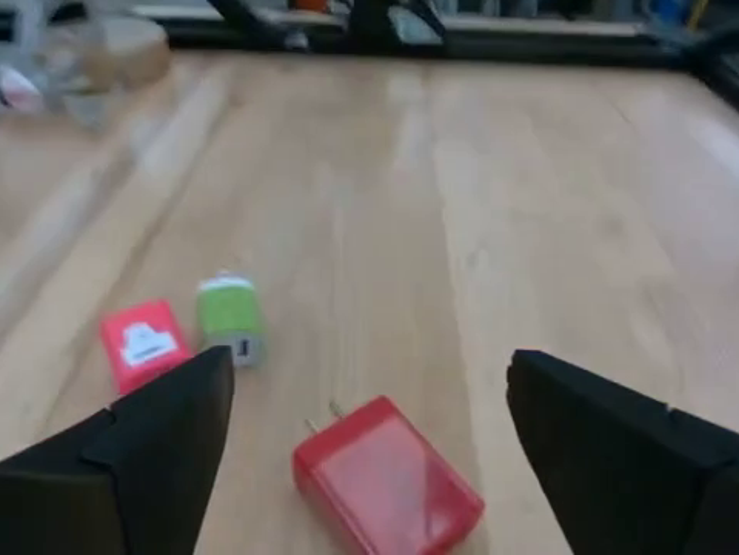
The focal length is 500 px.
Of the small green-and-white charger block near (230, 316) or the red plug block near (401, 507), which one would someone be wrong to call the one on the right in this photo?

the small green-and-white charger block

With pixel x growing to the right, is the x of the red plug block near (401, 507) minus the x of the small green-and-white charger block near (230, 316) negative or positive?

positive

